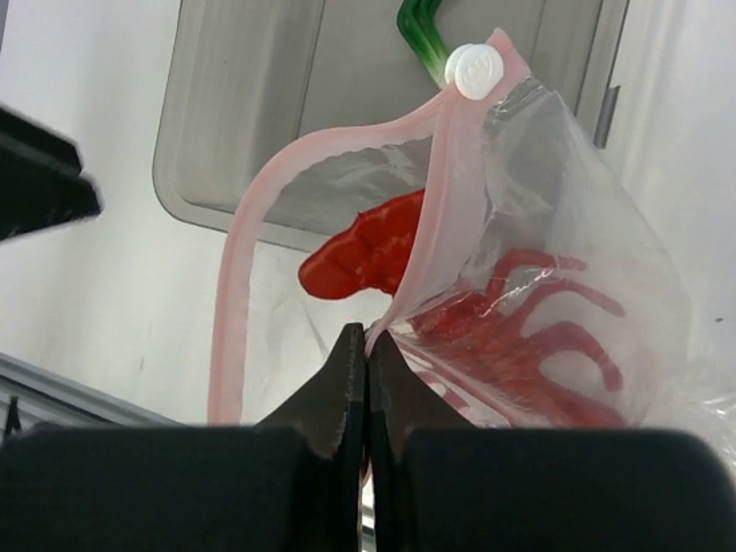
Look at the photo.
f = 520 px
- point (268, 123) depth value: 46.2 cm
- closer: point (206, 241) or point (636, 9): Point (636, 9)
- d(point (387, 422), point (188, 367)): 45.0 cm
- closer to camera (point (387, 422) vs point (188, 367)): Point (387, 422)
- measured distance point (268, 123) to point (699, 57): 33.5 cm
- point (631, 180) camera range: 35.9 cm
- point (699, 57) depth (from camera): 34.5 cm
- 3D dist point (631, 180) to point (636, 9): 12.1 cm
